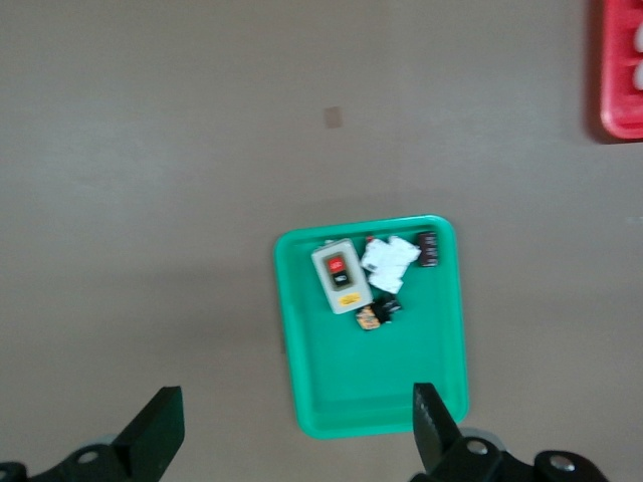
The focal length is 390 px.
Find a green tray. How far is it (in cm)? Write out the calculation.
Pixel: (354, 376)
Opposite edges: (361, 222), (385, 432)
Span in pixels = sqrt((385 - 361)^2 + (432 - 222)^2) = 211 px
True span: about 33.1 cm
Depth = focal length * true span / span in pixels = 390 * 33.1 / 211 = 61.2 cm
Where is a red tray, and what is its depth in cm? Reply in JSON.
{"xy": [621, 100], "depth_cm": 54.5}
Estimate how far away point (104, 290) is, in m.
0.618
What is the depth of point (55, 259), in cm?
61.3
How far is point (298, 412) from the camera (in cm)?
60.4
